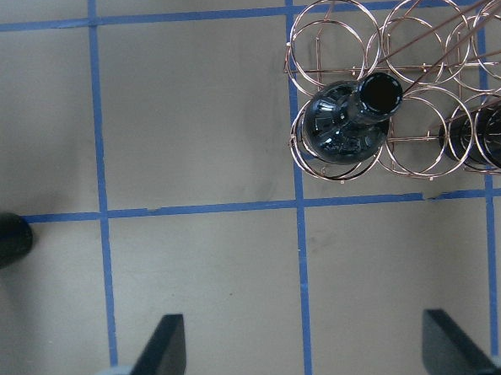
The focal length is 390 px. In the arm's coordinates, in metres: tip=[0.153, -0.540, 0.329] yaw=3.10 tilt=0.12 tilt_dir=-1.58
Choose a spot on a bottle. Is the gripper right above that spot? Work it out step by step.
Bottle: pixel (346, 125)
Where the gripper would land: (283, 231)
Error right in the picture ≈ 0.046 m
Error up in the picture ≈ 0.102 m
Picture right, in the arm's axes = (cos(yaw), sin(yaw)) = (cos(3.10), sin(3.10)) = (-0.999, 0.042)
Picture up, in the arm's axes = (-sin(yaw), cos(yaw)) = (-0.042, -0.999)
Move = error right × picture right + error up × picture up = 0.046 × (-0.999, 0.042) + 0.102 × (-0.042, -0.999) = (-0.050, -0.100) m
Target = tip + move = (0.153, -0.540) + (-0.050, -0.100) = (0.103, -0.640) m
Length of the move = √((-0.050)² + (-0.100)²) = 0.112 m
Lined up (within 0.02 m)? 0.112 ≥ 0.02, so no
